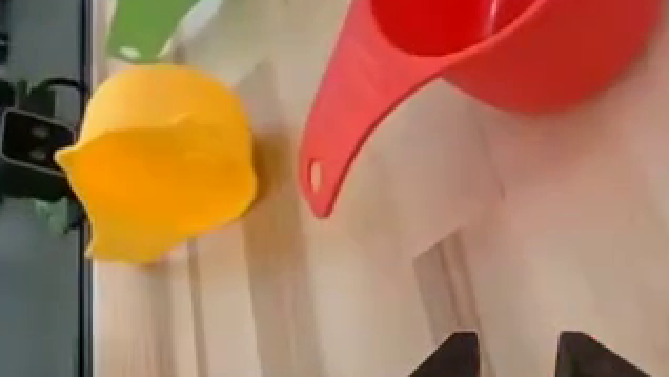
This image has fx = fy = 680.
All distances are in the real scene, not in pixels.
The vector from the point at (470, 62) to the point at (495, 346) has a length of 9.1 centimeters.
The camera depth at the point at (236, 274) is 34.1 centimeters.
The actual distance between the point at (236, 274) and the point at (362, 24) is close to 16.4 centimeters.
